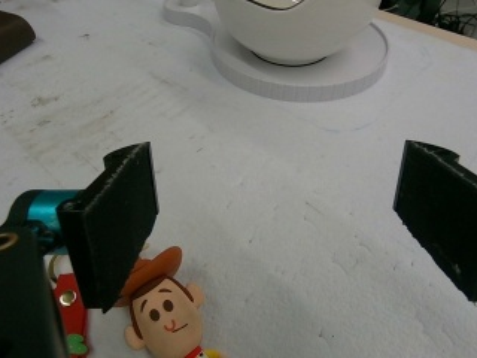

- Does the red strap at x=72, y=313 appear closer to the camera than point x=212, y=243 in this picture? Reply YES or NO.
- YES
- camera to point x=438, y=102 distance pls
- 10.1in
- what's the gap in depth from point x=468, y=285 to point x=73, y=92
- 7.9in
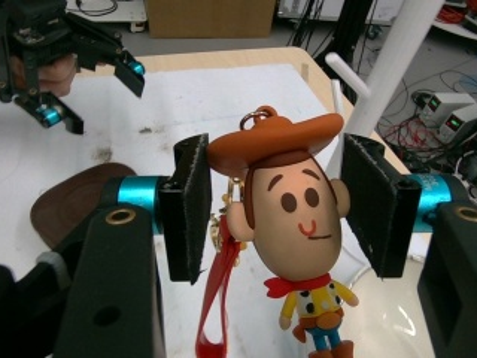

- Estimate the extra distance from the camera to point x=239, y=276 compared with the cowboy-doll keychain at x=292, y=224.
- 9.0in
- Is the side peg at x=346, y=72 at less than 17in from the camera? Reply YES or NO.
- YES
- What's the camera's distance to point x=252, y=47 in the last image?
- 77.0in
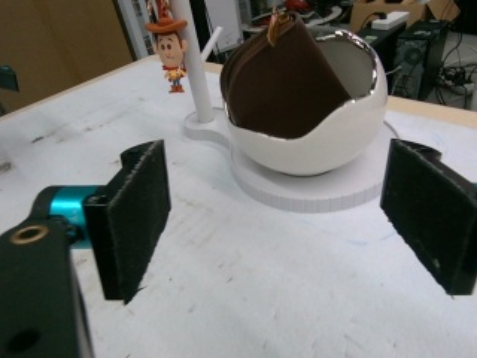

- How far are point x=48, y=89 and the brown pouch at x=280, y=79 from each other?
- 74.8in
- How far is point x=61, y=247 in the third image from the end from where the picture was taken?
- 3.0in
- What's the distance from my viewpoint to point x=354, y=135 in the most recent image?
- 9.1in
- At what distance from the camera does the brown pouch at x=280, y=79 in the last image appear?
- 9.2in
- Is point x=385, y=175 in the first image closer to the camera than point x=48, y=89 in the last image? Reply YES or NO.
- YES
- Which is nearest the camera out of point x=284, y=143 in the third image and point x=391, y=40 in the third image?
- point x=284, y=143 in the third image
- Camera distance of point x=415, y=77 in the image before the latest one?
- 78.6in
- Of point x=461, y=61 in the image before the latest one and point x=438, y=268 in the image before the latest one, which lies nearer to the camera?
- point x=438, y=268 in the image before the latest one
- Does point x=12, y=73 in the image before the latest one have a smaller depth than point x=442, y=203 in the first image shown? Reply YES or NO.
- NO
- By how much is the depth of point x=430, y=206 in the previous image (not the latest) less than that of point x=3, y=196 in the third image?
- 11.1in
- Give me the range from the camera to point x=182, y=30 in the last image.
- 12.9in
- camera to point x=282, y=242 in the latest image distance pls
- 9.6in
